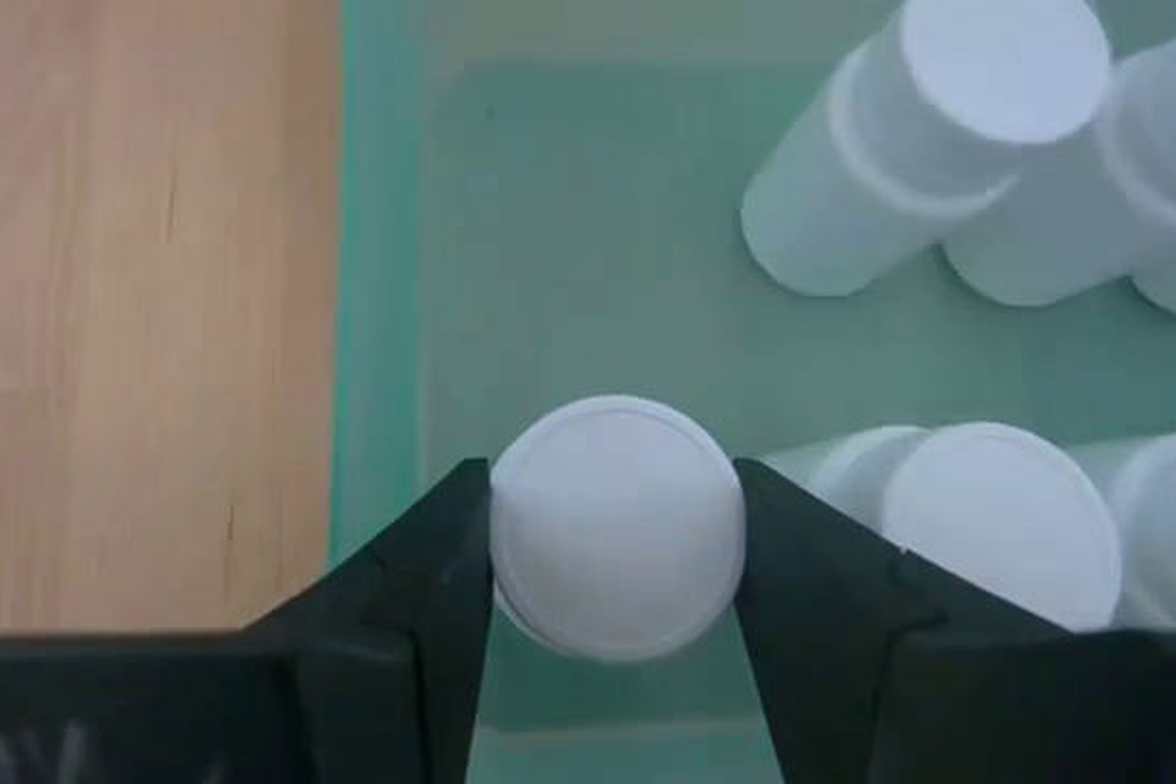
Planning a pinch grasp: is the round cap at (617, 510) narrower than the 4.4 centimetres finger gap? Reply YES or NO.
YES.
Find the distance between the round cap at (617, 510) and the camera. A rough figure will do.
Around 9 centimetres.
